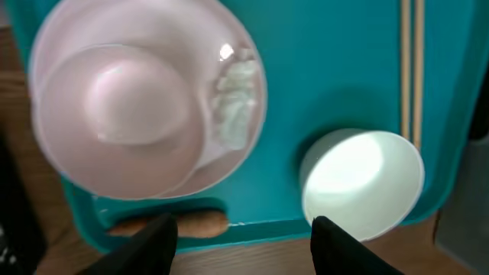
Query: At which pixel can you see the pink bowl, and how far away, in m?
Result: (114,99), 0.215 m
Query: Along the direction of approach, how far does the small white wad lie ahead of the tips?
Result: Estimated 0.134 m.
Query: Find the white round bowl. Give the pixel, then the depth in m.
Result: (363,183), 0.275 m
